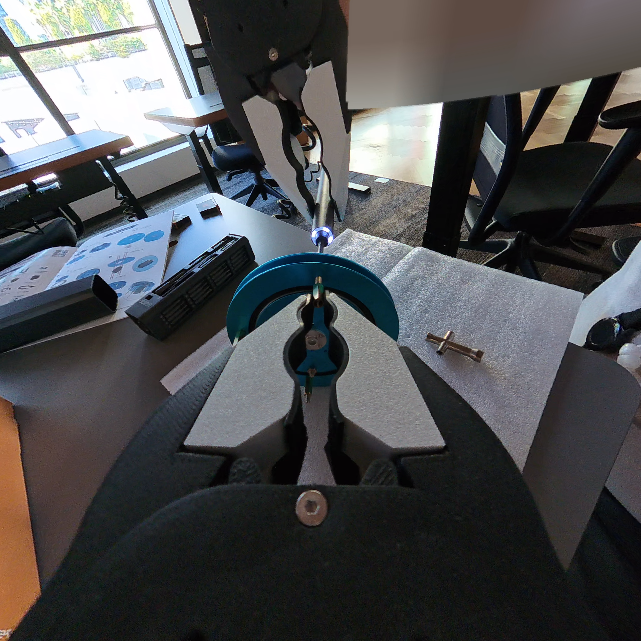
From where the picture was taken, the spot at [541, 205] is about 80.4 cm away.
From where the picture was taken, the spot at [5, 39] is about 193.9 cm away.
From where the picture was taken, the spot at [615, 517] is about 23.3 cm away.
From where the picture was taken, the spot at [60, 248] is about 53.2 cm away.
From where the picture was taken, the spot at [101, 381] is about 28.4 cm away.
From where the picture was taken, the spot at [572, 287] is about 114.4 cm away.
